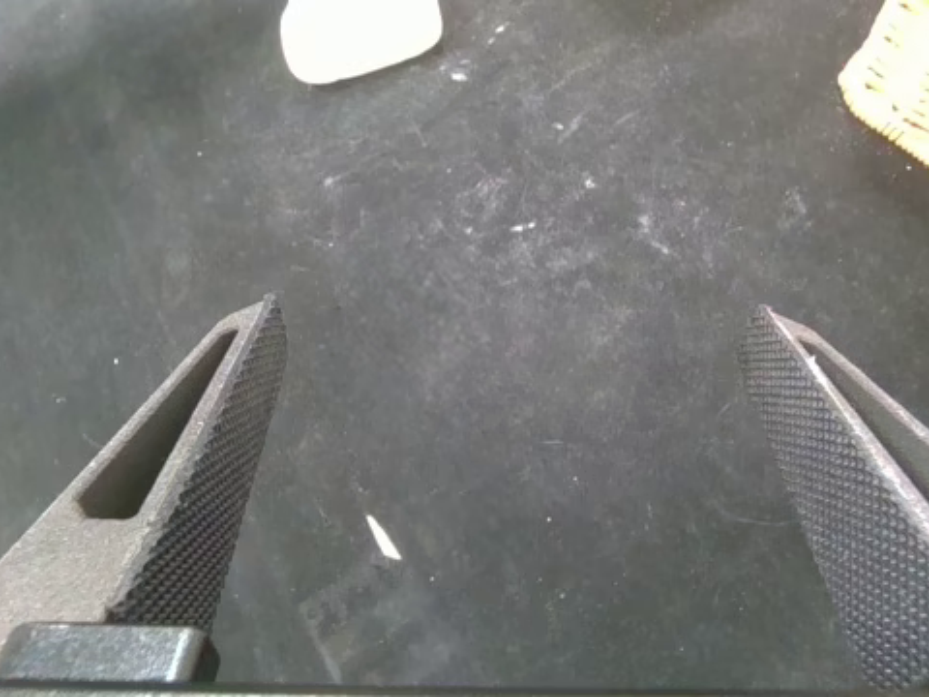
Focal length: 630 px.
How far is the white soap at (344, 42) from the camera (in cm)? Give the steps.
True span ≈ 8.4 cm
Endpoints: (281, 42), (434, 42)
Apparent span = 434 - 281 = 153 px
Distance from the camera = focal length × true span / apparent span = 630 × 8.4 / 153 = 34.6 cm
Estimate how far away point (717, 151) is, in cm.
28.2
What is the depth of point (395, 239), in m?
0.30
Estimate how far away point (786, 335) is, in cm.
11.5
